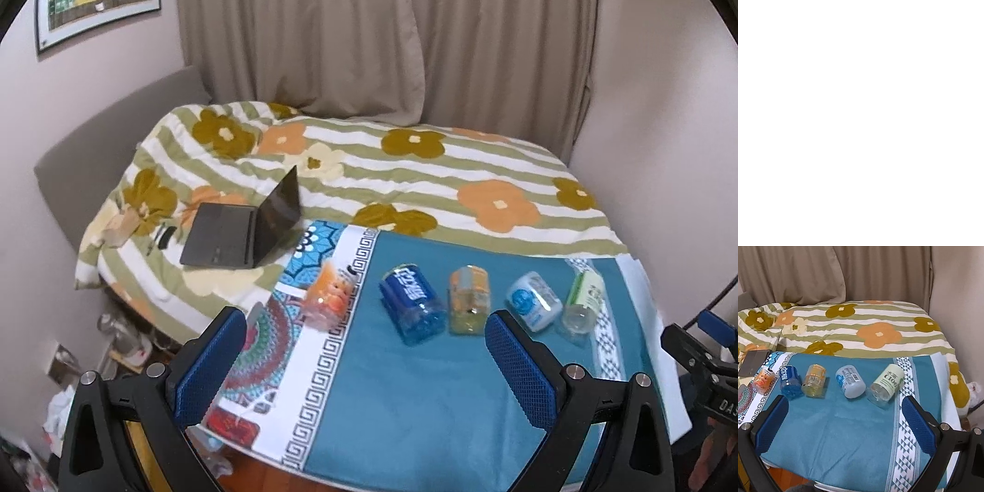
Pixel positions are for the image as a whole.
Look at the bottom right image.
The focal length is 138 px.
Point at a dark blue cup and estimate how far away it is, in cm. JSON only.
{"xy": [789, 382], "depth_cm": 36.4}
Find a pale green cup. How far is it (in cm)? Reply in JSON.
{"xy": [886, 385], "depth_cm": 31.7}
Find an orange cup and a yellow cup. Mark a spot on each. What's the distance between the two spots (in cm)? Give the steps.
Orange cup: pixel (764, 379), depth: about 39.8 cm
Yellow cup: pixel (815, 381), depth: about 36.3 cm
Offset in the image plane: about 18.6 cm
Depth offset = 39.8 - 36.3 = 3.5 cm
Straight-line distance = sqrt(offset in the image plane^2 + depth offset^2) = sqrt(18.6^2 + 3.5^2) = 18.9 cm
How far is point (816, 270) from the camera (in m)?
1.173
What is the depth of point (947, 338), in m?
0.916
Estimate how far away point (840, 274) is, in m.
1.105
